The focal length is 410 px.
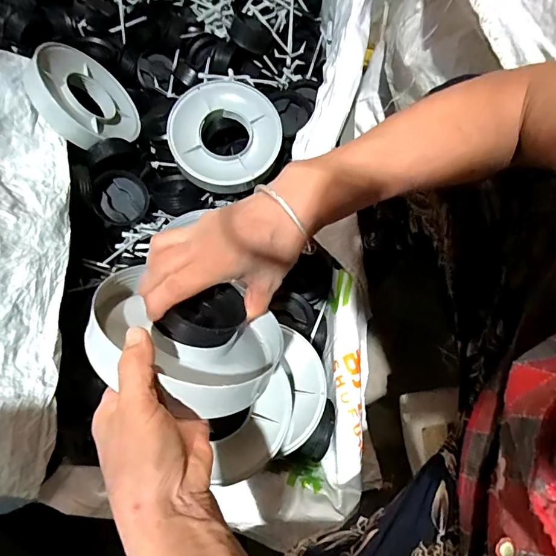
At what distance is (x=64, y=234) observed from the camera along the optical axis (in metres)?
0.485

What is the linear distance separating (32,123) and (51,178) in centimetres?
9.1

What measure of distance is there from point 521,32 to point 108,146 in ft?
1.669

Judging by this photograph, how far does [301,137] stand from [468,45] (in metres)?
0.221

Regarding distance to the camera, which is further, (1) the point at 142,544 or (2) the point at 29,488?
(2) the point at 29,488

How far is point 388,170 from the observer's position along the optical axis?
0.994 ft

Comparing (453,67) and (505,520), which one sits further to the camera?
(453,67)

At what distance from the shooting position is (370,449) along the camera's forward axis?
613 millimetres

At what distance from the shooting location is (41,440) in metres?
0.396

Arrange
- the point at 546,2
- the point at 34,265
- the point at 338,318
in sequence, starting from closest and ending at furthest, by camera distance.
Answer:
the point at 546,2 < the point at 34,265 < the point at 338,318

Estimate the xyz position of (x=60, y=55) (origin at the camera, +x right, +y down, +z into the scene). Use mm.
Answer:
(-306, -312, 576)

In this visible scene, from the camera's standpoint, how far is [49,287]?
450mm

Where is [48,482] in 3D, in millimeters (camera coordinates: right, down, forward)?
(-236, 211, 422)

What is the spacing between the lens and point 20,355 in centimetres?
41.6

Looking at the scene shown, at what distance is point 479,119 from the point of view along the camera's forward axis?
293mm

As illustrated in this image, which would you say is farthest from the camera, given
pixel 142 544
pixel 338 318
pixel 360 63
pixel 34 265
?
pixel 360 63

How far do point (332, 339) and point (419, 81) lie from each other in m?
0.344

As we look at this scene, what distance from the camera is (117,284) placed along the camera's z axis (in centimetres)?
35.5

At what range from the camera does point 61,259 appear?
472 millimetres

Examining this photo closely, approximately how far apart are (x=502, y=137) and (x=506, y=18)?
0.162 metres

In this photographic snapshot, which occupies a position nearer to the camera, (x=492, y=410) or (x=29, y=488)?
(x=492, y=410)

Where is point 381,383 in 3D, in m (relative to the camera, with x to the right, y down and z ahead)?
(0.183, 0.187, 0.728)

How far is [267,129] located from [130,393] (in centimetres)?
44.3
